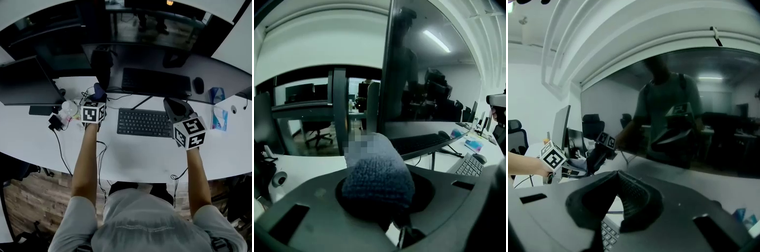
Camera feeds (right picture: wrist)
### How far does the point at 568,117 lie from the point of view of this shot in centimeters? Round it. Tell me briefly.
Relative to the camera, the point at 568,117 sits at a depth of 36 centimeters.

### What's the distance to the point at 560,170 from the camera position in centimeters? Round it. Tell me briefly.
Looking through the camera, the point at 560,170 is about 17 centimeters away.

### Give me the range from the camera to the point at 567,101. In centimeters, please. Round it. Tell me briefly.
The range from the camera to the point at 567,101 is 105 centimeters.

